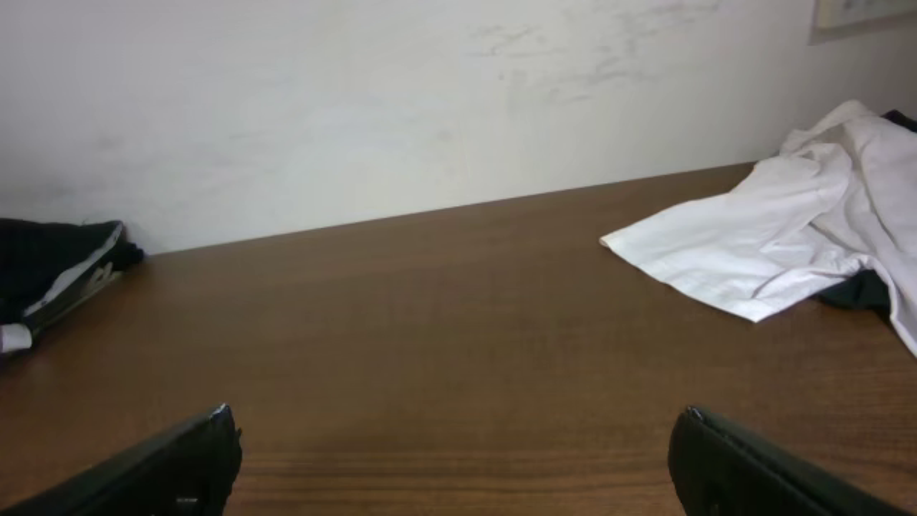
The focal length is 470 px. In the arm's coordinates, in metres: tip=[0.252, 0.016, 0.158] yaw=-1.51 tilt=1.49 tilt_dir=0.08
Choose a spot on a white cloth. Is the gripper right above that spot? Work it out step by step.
White cloth: at (752, 245)
Going straight down, the gripper lands: below the image
Offset right in the image ≈ 0.238 m
Offset up in the image ≈ 0.304 m
Image right, in the arm's axes = (cos(yaw), sin(yaw)) = (cos(-1.51), sin(-1.51)) = (0.061, -0.998)
Image up, in the arm's axes = (-sin(yaw), cos(yaw)) = (0.998, 0.061)
Move = offset right · image right + offset up · image up = 0.238 · (0.061, -0.998) + 0.304 · (0.998, 0.061) = (0.318, -0.219) m
Goal = tip + move = (0.252, 0.016) + (0.318, -0.219) = (0.570, -0.203) m
Distance to move = √(0.318² + (-0.219)²) = 0.386 m
Lined up (within 0.02 m)? 0.386 ≥ 0.02, so no
